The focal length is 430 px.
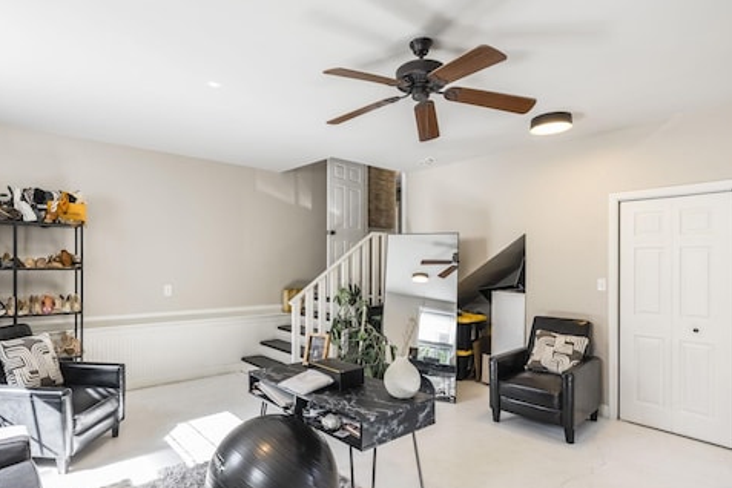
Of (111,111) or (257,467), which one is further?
(111,111)

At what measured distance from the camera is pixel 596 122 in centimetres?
387

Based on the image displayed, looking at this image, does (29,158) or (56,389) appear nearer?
(56,389)

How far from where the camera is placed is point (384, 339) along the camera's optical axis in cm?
410

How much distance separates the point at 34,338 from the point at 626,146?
5.09 meters

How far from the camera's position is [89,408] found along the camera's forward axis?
107 inches

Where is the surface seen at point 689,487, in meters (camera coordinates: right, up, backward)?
(1.99, -1.52, -2.79)

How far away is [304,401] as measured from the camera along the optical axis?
2.03 m

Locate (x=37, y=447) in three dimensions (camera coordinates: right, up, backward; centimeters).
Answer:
(-212, -131, -252)

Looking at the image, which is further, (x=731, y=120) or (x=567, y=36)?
(x=731, y=120)

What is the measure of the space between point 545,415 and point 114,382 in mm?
3385

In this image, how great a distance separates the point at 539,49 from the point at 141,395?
14.4 feet

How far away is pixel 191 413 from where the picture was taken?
3.64 metres

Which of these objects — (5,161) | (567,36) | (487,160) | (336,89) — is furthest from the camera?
(487,160)

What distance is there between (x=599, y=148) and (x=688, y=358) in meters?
1.91

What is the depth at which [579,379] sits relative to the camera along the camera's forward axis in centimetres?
352

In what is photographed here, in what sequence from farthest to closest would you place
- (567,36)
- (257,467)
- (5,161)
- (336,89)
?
(5,161), (336,89), (567,36), (257,467)

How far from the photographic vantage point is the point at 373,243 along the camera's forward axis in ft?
17.5

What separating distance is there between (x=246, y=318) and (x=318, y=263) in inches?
52.9

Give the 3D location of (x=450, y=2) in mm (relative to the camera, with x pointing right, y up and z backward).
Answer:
(377, 1112, -2141)

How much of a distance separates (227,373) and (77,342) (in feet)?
5.80

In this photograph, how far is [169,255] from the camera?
4.66 m

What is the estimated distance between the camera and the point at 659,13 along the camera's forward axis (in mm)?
2302
